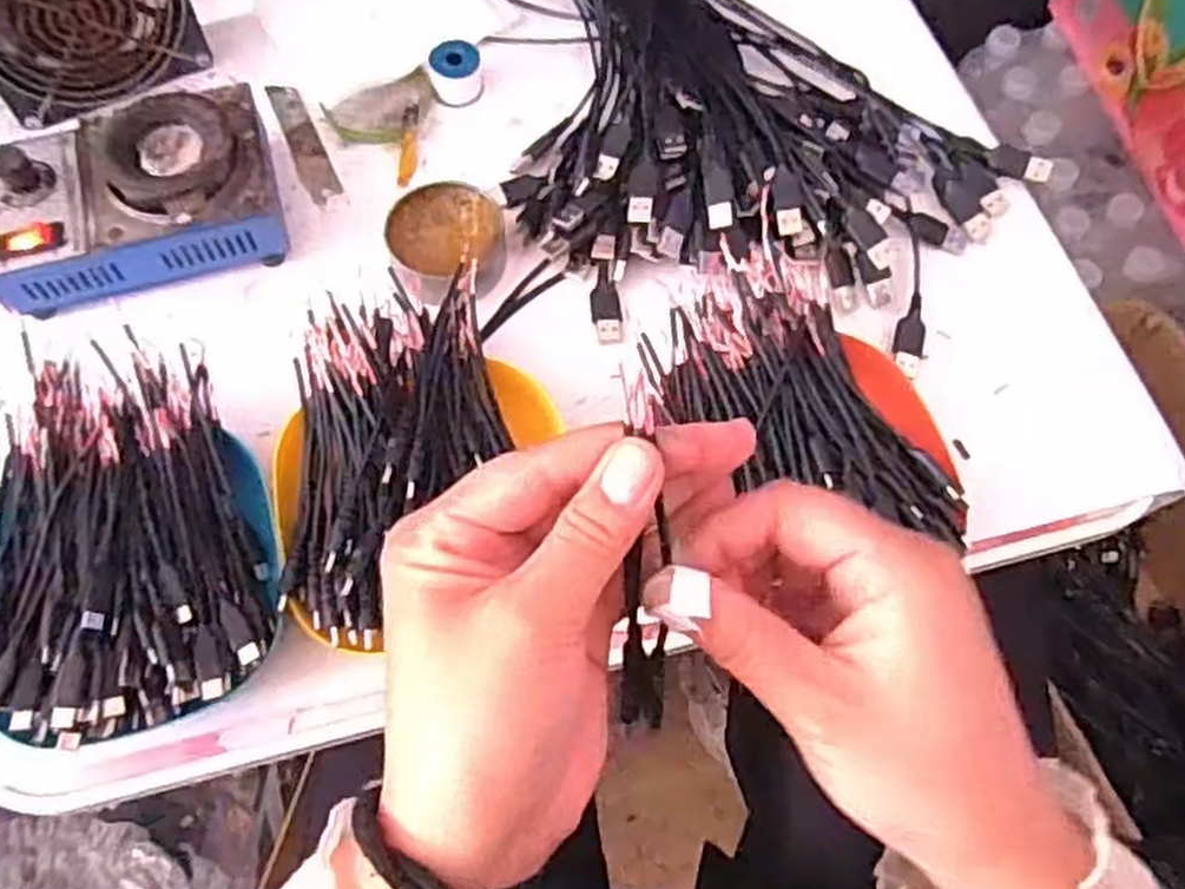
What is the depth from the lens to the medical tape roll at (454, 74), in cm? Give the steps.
Opposite edges: (454, 40), (454, 108)
Real size across the view ≈ 4.1 cm
Apparent size = 108 - 40 = 68 px
Focal length ≈ 950 px
Distance = focal length * real size / apparent size = 950 * 4.1 / 68 = 57.3 cm
